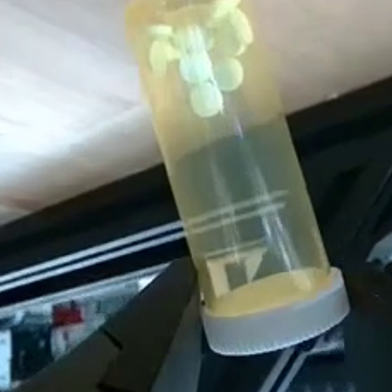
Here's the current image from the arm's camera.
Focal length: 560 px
Q1. Of the spot at pixel (244,36) and the spot at pixel (96,84), which sits deeper in the scene?
A1. the spot at pixel (96,84)

Q2. Kindly provide the distance between the spot at pixel (96,84) and the spot at pixel (301,62). (Unit: millimeters)
A2. 50 mm

Q3. Is the spot at pixel (93,71) at less than 57 mm from the camera? Reply YES or NO.
A3. NO

Q4. Does the camera see the spot at pixel (175,106) at a greater distance than the spot at pixel (108,332)? Reply YES or NO.
A4. YES

Q5. Check which of the spot at pixel (149,51) and the spot at pixel (301,62) is farther from the camera.
A5. the spot at pixel (301,62)

